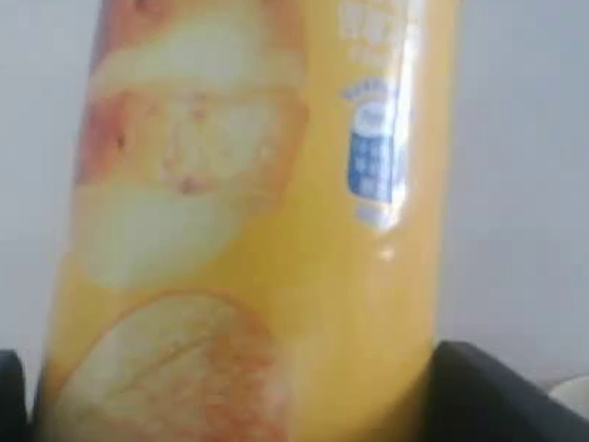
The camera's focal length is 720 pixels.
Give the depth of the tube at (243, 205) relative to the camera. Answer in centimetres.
Close to 10 cm.
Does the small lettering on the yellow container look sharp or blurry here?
Blurry
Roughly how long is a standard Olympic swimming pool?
50 metres
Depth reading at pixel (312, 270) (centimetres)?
It's 10 cm away.
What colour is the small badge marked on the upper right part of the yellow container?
Blue and white
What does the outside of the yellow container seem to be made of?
Glossy cardboard or plastic
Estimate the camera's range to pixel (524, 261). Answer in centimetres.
I'd estimate 28 cm.
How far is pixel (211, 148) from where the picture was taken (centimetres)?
Maybe 10 cm.
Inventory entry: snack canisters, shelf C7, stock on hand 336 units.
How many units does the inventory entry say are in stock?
336 units
